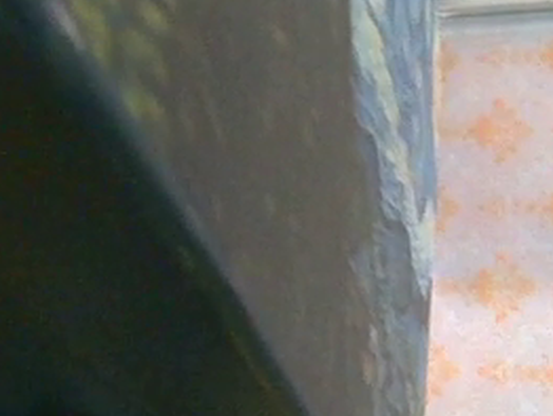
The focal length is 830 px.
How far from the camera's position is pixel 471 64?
0.775 m

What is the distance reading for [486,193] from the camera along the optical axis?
2.405 feet

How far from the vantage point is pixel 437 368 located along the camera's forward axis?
69.2cm

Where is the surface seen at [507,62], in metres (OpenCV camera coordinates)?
(0.209, -0.132, 0.767)

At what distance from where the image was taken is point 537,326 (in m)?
0.685

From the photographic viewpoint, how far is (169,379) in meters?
0.074

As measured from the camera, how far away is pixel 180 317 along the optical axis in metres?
0.063

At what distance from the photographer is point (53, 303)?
64 mm

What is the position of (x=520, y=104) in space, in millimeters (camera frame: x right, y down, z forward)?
(216, -92, 752)

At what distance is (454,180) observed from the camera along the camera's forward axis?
74.3 centimetres

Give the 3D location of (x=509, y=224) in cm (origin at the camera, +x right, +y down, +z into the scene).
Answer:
(19.8, 1.5, 71.8)

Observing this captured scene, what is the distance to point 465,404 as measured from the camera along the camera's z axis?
0.677 m

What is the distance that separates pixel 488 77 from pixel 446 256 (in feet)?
0.568
